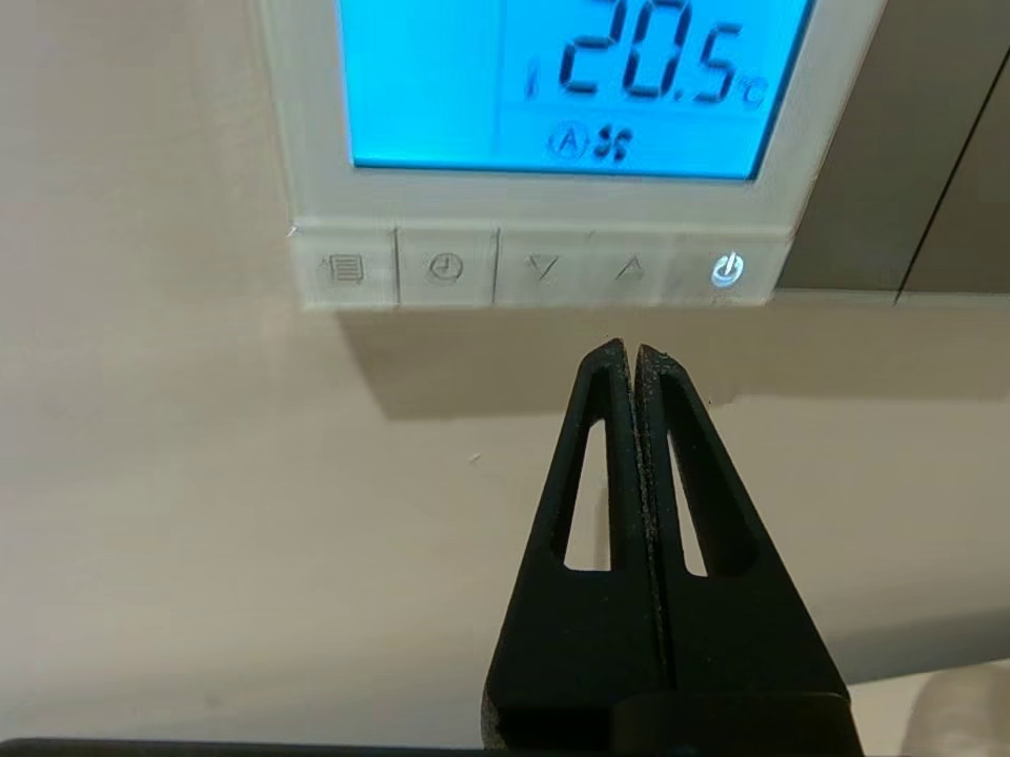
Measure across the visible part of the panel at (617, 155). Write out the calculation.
Actual size ~ 8.4 cm
Edge pixels: (283, 155), (825, 155)
Size in the image = 825 - 283 = 542 px
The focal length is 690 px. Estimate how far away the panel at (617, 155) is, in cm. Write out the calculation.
Distance = focal length * actual size / size in the image = 690 * 8.4 / 542 = 10.7 cm
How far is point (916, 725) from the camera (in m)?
0.251
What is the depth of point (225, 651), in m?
0.204
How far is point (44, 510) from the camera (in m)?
0.154
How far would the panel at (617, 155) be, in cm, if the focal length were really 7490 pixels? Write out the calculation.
Distance = focal length * actual size / size in the image = 7490 * 8.4 / 542 = 116.1 cm
